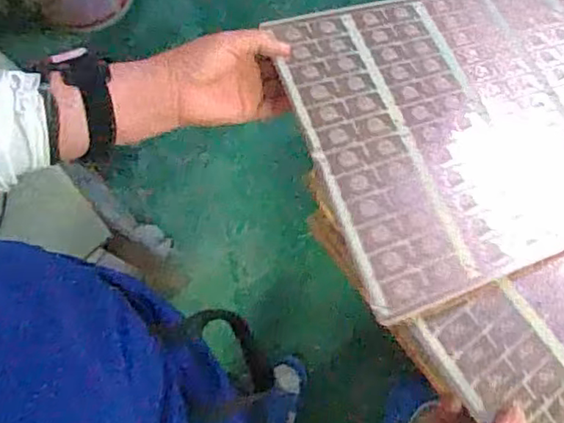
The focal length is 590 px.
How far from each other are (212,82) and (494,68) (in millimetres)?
284

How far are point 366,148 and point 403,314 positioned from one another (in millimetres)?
147

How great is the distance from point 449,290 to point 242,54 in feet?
0.90

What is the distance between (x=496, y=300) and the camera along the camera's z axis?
510 mm

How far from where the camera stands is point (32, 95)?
1.540 feet

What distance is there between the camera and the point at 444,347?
501 millimetres

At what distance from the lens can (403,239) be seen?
494 mm

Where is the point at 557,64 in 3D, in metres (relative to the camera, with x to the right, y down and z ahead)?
(0.296, -0.155, 0.579)

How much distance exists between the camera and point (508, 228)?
0.51 metres

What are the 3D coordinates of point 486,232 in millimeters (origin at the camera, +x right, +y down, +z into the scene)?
(180, 19, 503)

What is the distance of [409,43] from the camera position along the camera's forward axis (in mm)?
571

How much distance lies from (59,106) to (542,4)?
1.661 feet

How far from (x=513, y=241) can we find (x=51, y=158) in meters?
0.39

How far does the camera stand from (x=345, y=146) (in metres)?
0.52

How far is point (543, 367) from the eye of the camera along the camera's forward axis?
19.43 inches

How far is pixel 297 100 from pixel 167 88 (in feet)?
0.37

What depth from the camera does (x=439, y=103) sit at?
0.54 metres

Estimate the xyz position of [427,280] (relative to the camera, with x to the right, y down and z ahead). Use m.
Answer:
(0.121, 0.055, 0.484)
